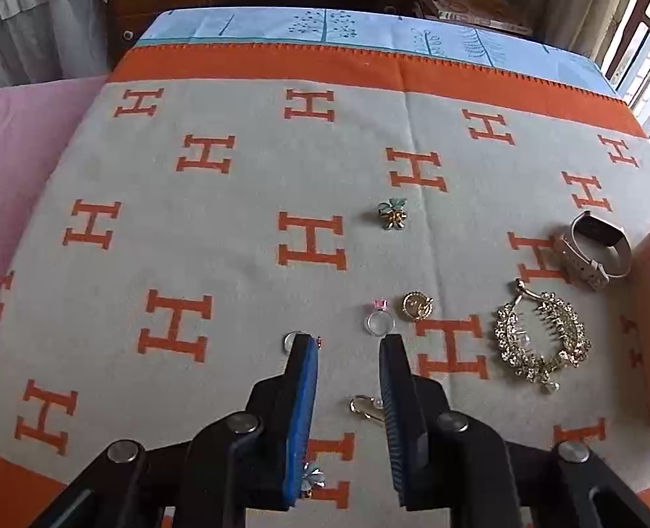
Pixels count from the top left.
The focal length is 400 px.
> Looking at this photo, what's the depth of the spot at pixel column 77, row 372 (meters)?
0.219 meters
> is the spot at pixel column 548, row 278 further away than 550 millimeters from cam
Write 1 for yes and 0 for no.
0
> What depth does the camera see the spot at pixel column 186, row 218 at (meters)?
0.282 meters
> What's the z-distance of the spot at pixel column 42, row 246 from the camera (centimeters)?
26.3 centimeters
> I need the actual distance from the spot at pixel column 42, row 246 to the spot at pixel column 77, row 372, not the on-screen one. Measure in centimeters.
11.4 centimeters
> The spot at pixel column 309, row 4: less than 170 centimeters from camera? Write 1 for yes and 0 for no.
1
